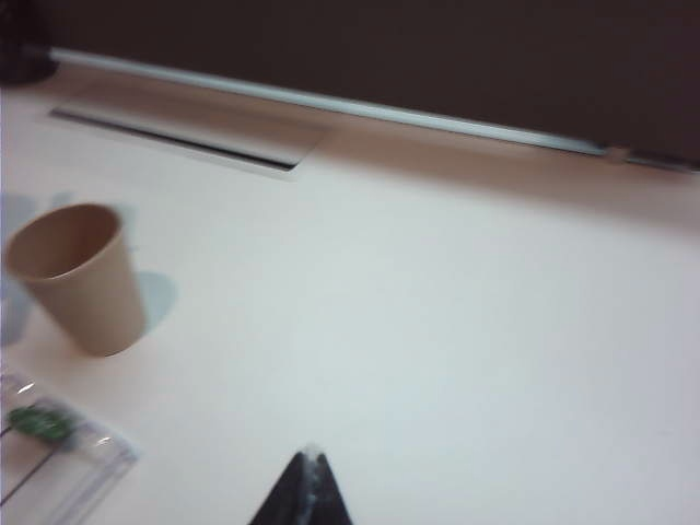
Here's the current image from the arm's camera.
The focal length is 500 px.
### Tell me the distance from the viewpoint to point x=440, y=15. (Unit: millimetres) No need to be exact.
About 495 millimeters.

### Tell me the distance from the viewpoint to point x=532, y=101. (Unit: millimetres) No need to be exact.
About 517 millimeters.

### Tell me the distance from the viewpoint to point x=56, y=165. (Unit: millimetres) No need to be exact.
About 565 millimeters.

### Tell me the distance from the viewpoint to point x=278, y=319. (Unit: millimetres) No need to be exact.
About 392 millimeters.

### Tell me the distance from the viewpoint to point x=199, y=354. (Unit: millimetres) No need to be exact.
About 371 millimeters.

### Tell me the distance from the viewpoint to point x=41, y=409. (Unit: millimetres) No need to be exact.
About 326 millimeters.

